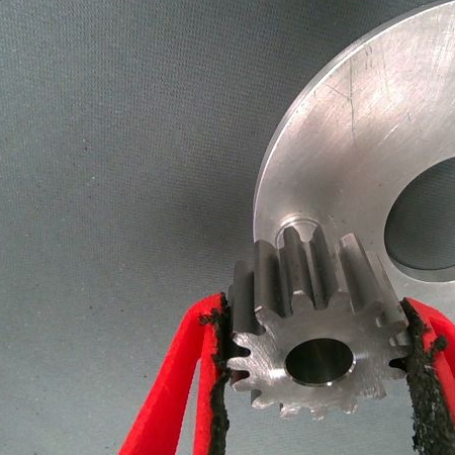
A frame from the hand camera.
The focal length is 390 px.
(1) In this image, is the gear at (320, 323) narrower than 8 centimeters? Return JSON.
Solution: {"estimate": true}
